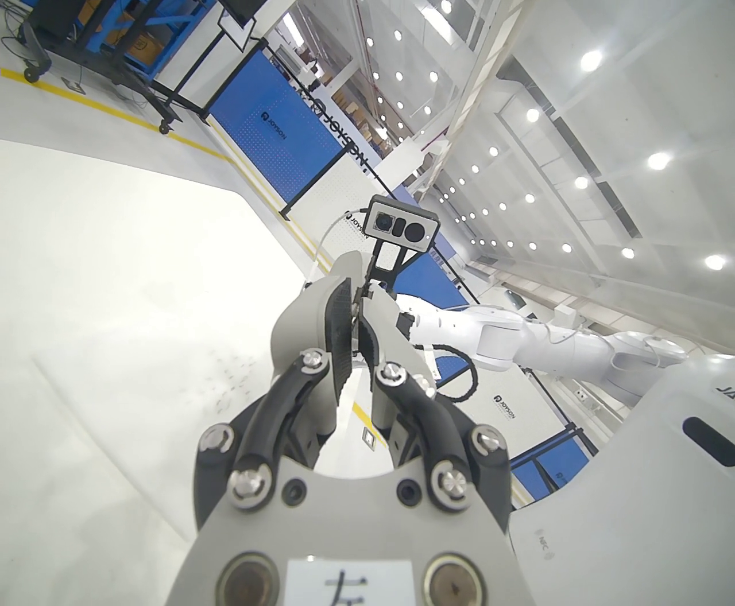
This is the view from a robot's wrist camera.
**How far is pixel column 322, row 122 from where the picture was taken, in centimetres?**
295.4 centimetres or so.

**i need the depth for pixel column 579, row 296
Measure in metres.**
About 9.050 metres.

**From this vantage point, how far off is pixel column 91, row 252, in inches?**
I'd say 11.7 inches.

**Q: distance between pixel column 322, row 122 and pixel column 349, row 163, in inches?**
20.5 inches or so.

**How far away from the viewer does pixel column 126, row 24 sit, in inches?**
It's 72.2 inches away.

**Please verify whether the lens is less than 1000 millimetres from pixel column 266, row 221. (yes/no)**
no

